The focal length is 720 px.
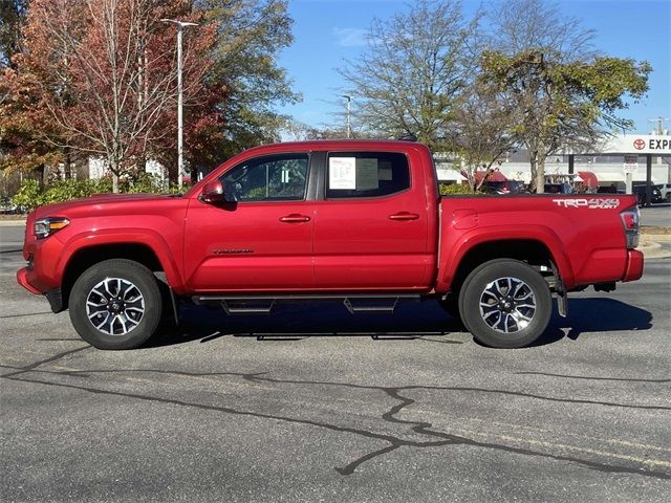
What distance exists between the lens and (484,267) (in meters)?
6.84

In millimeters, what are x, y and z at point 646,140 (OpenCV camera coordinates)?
(20493, -7292, 47625)

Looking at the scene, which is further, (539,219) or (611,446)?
(539,219)

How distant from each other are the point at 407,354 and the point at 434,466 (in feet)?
8.60

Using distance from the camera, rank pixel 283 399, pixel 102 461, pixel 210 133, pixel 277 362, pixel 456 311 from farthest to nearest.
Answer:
pixel 210 133 → pixel 456 311 → pixel 277 362 → pixel 283 399 → pixel 102 461

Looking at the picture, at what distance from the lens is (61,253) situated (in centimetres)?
663

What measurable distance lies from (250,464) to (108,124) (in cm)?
1689

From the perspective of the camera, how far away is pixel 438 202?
678 cm

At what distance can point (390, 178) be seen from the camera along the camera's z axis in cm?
683

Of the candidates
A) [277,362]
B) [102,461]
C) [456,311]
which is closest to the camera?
[102,461]

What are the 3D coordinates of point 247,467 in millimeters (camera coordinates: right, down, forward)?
(-492, 1217, 4062)

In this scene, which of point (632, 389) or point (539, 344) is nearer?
point (632, 389)

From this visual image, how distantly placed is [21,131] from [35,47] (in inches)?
263

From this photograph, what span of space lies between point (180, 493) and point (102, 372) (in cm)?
260

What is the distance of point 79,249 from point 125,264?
43cm

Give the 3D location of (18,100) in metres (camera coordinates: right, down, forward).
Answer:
(-12.09, -5.78, 27.55)

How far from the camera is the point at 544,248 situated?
22.5 ft

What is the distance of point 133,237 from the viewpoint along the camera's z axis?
6.60 meters

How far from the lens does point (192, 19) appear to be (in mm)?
24484

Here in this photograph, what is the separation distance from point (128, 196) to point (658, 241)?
1699 cm

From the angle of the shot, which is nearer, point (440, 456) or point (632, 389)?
point (440, 456)

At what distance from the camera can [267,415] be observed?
4.95 m

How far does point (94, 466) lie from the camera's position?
409 centimetres
